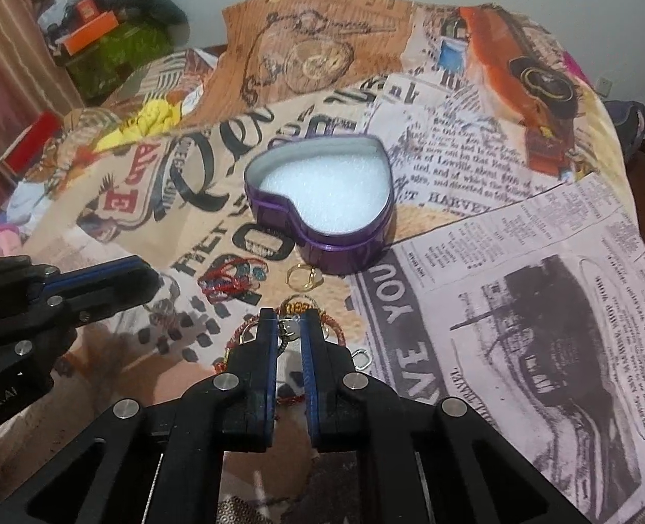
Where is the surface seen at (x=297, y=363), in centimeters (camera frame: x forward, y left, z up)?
(15.0, 1.1, -5.0)

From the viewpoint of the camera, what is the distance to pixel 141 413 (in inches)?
2.49

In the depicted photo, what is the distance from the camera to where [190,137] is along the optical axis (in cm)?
29.0

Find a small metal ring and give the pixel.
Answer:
(361,357)

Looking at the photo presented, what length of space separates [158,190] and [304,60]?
14.68 inches

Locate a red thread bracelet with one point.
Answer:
[231,284]

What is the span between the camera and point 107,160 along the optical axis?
0.302m

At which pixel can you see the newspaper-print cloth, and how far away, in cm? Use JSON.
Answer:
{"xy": [525, 303], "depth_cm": 15.9}

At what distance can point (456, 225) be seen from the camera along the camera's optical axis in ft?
0.663

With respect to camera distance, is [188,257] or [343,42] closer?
[188,257]

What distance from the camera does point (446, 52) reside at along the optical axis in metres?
0.436

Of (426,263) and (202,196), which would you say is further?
(202,196)

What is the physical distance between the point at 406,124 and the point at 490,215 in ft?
0.373

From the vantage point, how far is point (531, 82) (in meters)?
0.410

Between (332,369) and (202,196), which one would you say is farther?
(202,196)

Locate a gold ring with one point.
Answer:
(304, 275)

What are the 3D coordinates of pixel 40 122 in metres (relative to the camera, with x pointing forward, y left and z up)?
(0.737, 1.015, 0.500)

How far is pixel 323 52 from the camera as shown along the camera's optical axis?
476 millimetres

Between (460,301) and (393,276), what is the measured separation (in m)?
0.043

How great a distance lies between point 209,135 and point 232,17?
0.447 metres

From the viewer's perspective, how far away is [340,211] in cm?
19.0
